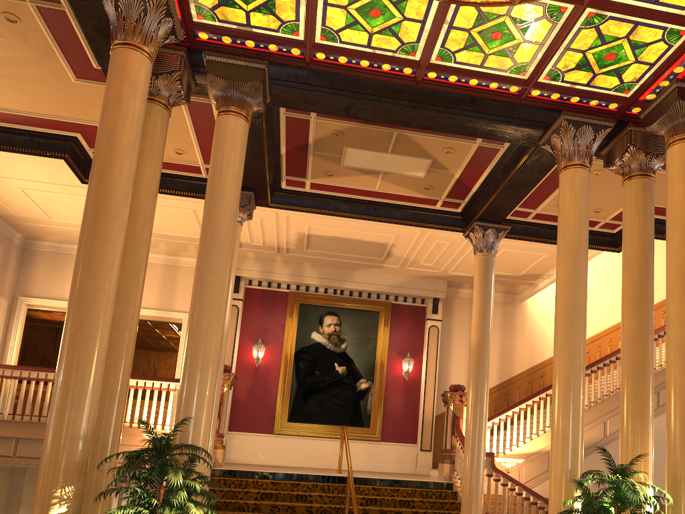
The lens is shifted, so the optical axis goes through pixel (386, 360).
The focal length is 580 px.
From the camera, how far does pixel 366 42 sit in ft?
20.1

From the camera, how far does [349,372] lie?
14107 mm

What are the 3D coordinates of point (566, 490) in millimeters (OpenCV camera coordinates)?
(1902, 1365, 6130)

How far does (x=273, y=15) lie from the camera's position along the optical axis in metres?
5.83

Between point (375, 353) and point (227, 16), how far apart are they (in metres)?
9.12

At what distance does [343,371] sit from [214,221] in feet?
27.5

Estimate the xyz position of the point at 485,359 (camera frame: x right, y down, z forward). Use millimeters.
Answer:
(1593, -16, 9548)

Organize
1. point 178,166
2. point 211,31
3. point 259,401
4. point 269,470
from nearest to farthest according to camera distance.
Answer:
point 211,31
point 178,166
point 269,470
point 259,401

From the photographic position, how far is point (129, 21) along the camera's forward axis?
517cm

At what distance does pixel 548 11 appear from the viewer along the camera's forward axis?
5.55 metres

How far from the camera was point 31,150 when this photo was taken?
8469 mm

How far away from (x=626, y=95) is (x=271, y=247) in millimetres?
8224

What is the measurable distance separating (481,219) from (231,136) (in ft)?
15.9

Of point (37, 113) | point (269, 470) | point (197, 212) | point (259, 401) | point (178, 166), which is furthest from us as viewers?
point (259, 401)

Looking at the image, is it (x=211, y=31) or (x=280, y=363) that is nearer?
(x=211, y=31)

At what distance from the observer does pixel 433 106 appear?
6.80 metres

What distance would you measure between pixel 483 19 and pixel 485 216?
404 cm

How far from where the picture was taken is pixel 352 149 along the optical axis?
8.33 m

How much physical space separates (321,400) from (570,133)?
28.9 ft

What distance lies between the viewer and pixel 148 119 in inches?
234

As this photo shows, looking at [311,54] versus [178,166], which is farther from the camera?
[178,166]

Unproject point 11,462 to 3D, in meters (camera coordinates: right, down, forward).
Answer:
(-6.07, 1.64, 9.39)

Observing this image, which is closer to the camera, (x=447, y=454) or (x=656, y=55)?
(x=656, y=55)
